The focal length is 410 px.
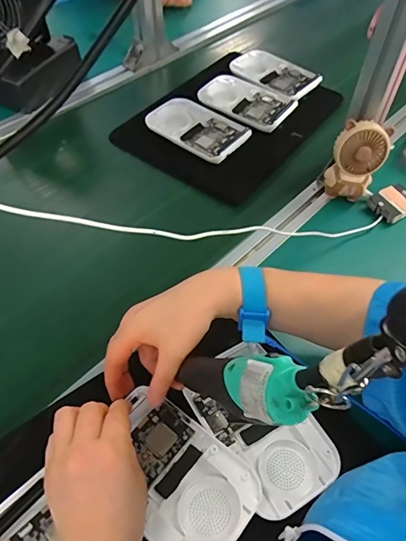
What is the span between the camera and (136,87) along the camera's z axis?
32.80 inches

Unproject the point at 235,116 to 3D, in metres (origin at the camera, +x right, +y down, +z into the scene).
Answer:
(0.053, -0.247, 0.680)

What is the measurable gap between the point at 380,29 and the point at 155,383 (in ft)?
1.532

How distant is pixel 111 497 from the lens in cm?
28.8

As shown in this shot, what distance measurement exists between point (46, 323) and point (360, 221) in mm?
539

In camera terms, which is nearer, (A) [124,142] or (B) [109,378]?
(B) [109,378]

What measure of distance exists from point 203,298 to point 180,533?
0.636 feet

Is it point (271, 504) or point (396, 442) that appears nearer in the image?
point (271, 504)

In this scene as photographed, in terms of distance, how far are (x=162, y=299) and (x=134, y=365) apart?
0.301ft

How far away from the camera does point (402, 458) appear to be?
0.287 metres

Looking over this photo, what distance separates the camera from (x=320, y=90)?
0.730 meters

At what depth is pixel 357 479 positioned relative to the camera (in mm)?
293

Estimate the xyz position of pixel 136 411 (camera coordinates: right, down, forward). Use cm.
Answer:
(-6.4, 13.7, 39.2)

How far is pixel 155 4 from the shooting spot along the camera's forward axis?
74.1 cm

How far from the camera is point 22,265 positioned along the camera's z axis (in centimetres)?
70.0

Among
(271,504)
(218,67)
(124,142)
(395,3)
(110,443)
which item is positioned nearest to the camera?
(110,443)

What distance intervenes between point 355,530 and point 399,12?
505 mm

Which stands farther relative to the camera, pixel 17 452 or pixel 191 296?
pixel 17 452

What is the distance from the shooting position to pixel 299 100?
0.692 metres

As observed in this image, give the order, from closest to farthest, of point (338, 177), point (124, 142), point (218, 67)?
1. point (338, 177)
2. point (124, 142)
3. point (218, 67)

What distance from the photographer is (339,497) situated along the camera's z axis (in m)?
0.290

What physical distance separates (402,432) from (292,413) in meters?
0.188

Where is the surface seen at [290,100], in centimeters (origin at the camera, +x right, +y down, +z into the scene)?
(14.7, -28.4, 70.4)
